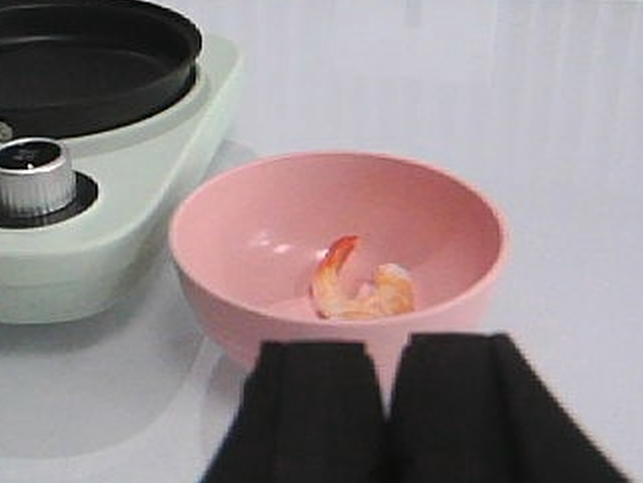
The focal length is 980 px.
- How far is point (296, 280) from me, looking through this camera (centimetres)? Tell me briefly.
- Judging by eye, point (296, 280) is 43.2 centimeters from the camera.
- What is the true 3D distance from point (376, 130) to point (296, 280) (centimetres)? Use a full sentence.
- A straight line from point (376, 130) to point (296, 280) would be 19.7 centimeters long.
- From where the camera is, is point (164, 388) the more distant one compared to point (276, 462)?
- Yes
- Please tell me the depth of point (116, 16) as seen from the camera. (Unit: centimetres) Tell me briefly.
- The depth of point (116, 16) is 56.0 centimeters.
- Measured from the camera, is point (274, 234) farther than point (376, 130)?
- No
- Distance of point (438, 182) from the lens (centimetres)? Use a full sentence.
- From where the picture was taken, point (438, 182) is about 42.8 centimeters away.
- Judging from the image, how far is point (438, 182) from point (164, 388) (centimetres)? Tell me briefly.
- As the crow flies, point (438, 182) to point (164, 388) is 14.3 centimeters.
